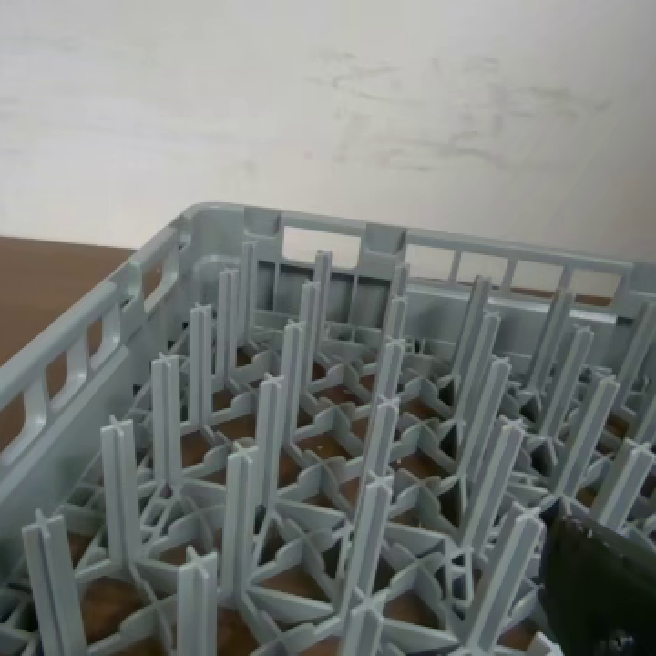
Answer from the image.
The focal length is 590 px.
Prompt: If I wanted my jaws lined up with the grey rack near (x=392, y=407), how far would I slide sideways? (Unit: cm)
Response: 5.4cm to the right.

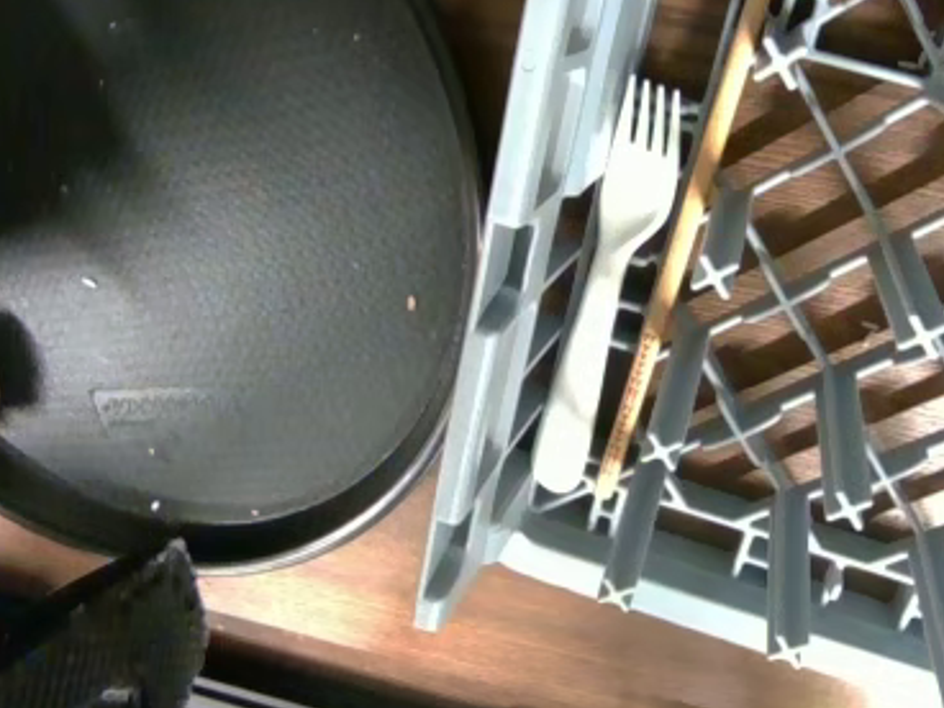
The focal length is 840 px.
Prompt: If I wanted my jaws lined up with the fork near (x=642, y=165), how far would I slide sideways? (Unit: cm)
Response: 1.5cm to the right.

